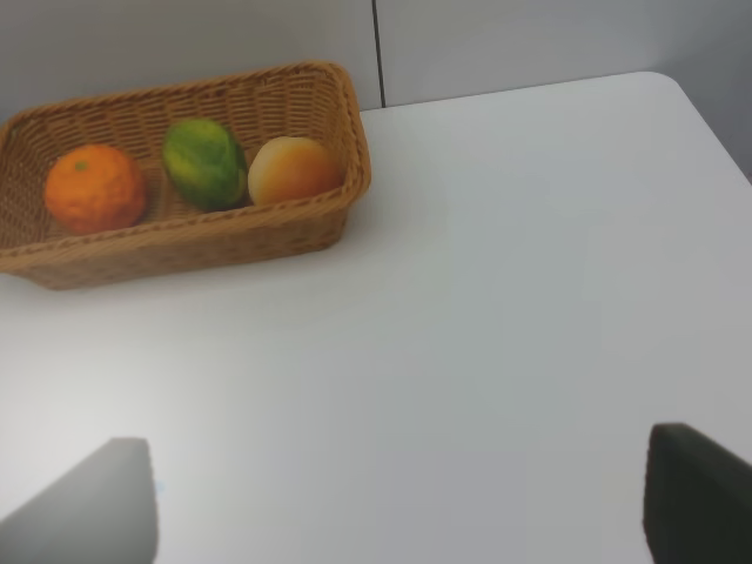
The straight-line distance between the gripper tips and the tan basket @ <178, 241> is 40.7 centimetres.
